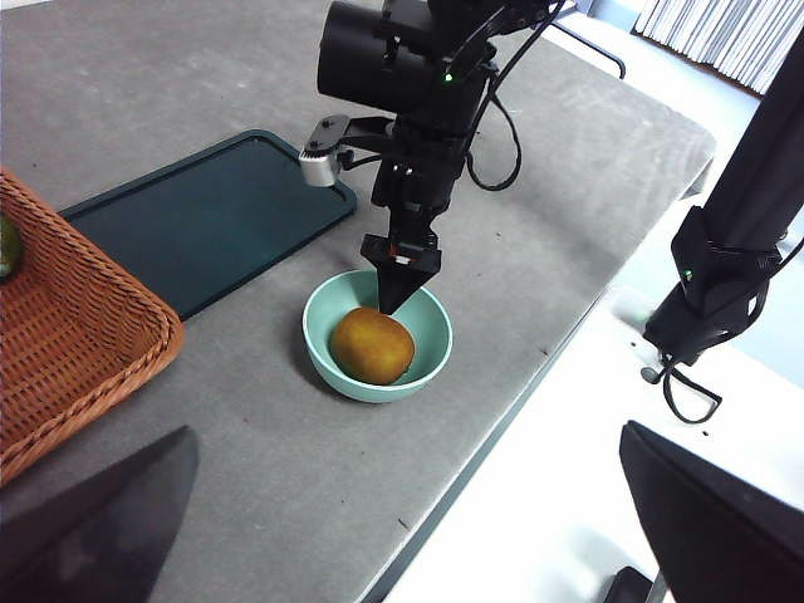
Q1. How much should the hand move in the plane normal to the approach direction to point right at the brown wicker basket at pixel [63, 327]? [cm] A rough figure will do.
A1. It's 27 cm to the left and 10 cm down in the gripper's frame.

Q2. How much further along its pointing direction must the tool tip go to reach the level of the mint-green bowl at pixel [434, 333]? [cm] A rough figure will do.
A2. About 35 cm.

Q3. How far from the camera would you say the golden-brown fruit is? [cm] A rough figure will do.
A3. The golden-brown fruit sits about 46 cm away.

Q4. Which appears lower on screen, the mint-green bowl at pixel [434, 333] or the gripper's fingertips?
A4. The gripper's fingertips are lower in the image.

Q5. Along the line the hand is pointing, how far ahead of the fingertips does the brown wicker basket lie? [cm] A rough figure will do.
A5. Roughly 30 cm ahead of the tips.

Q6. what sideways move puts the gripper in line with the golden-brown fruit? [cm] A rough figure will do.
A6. Roughly 3 cm to the left.

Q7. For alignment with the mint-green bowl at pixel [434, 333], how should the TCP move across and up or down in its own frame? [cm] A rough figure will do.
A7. Aligning the claw with the mint-green bowl at pixel [434, 333] in the tool frame takes 2 cm to the right and 13 cm down.

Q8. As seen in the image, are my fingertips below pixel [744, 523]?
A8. No.

